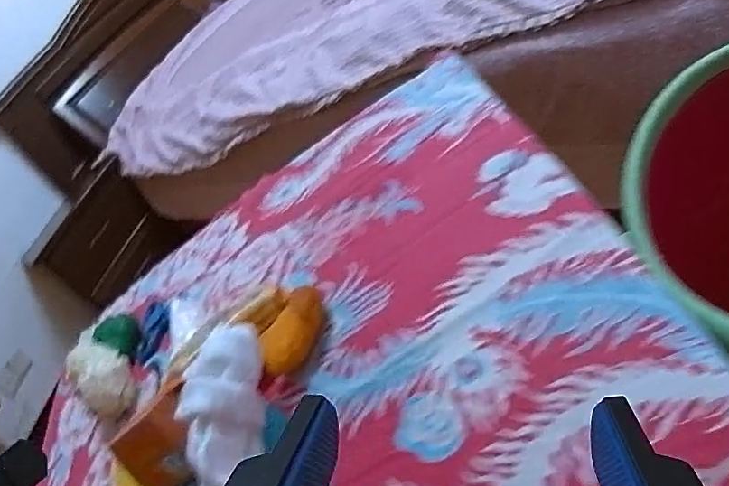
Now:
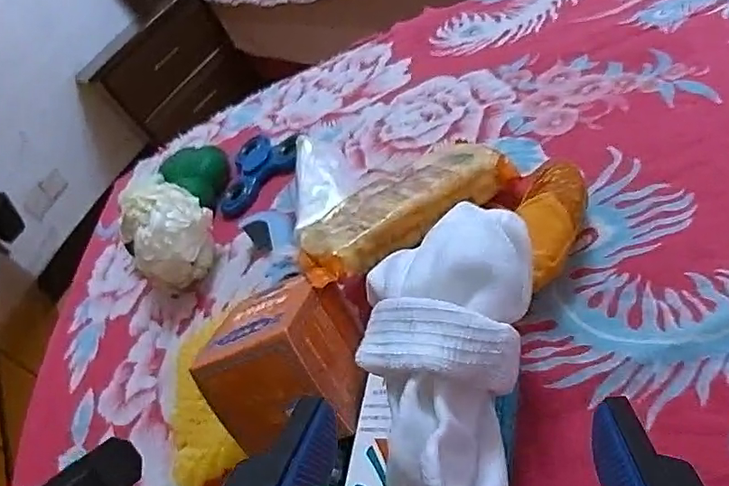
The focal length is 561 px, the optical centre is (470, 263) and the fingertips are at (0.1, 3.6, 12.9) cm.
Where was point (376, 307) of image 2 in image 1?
[182, 390]
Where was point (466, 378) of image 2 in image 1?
[219, 416]
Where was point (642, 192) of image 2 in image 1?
[363, 291]
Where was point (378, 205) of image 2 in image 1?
[204, 336]
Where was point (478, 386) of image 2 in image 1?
[230, 421]
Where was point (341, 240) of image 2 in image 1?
[184, 360]
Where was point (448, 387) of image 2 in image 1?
[213, 424]
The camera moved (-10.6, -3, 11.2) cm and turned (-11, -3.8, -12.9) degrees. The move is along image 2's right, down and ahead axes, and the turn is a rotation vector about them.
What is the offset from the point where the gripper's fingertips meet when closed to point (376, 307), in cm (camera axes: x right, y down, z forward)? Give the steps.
Same point in image 1: (182, 390)
Lens distortion: too large to triangulate
Depth: about 14.9 cm
Right of the camera = (x - centre x) * depth / focal length = (376 - 470) * 14.9 / 561 = -2.5 cm
Down from the camera = (y - centre y) * depth / focal length = (307 - 263) * 14.9 / 561 = 1.2 cm
Offset = (right, down, depth) - fingertips = (-2.5, 1.2, 14.9) - (0.1, 3.6, 12.9) = (-2.6, -2.4, 2.0) cm
Is that point where the fingertips would close? no
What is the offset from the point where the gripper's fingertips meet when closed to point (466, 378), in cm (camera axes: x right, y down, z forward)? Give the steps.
Same point in image 1: (219, 416)
Lens distortion: too large to triangulate
Depth: about 13.5 cm
Right of the camera = (x - centre x) * depth / focal length = (466 - 470) * 13.5 / 561 = -0.1 cm
Down from the camera = (y - centre y) * depth / focal length = (378 - 263) * 13.5 / 561 = 2.8 cm
Offset = (right, down, depth) - fingertips = (-0.1, 2.8, 13.5) - (0.1, 3.6, 12.9) = (-0.2, -0.8, 0.6) cm
Is that point where the fingertips would close? maybe
